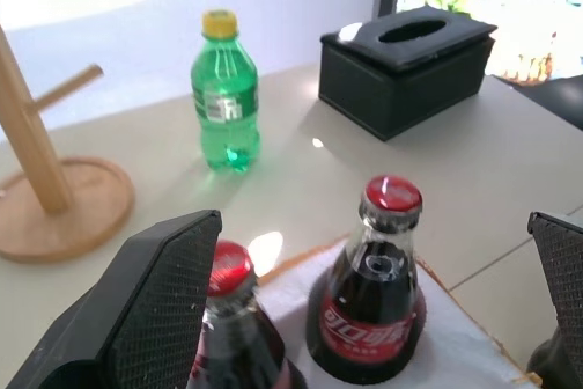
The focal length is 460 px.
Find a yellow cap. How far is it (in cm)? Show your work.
Position in the image: (220, 24)
Opposite edges: (203, 24), (236, 24)
Size in pixels = 236 - 203 = 33 px
Actual size ≈ 3.2 cm
Distance = focal length * actual size / size in pixels = 460 * 3.2 / 33 = 44.6 cm
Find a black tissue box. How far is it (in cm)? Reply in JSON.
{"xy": [406, 68], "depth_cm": 53.1}
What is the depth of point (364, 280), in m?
0.236
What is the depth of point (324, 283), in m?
0.264
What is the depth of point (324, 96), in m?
0.637
